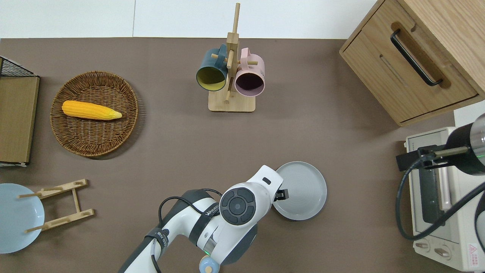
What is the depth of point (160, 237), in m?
0.481
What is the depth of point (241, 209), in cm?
48.6
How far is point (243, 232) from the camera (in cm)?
50.6
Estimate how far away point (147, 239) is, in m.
0.470
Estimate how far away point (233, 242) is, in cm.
50.7
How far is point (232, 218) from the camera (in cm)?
48.4
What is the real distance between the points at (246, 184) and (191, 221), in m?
0.137
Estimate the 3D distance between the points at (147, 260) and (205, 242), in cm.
12.1
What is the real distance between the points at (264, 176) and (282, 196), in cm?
11.5
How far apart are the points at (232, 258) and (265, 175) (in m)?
0.202
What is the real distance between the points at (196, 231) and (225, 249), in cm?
6.9
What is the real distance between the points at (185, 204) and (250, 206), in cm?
14.7
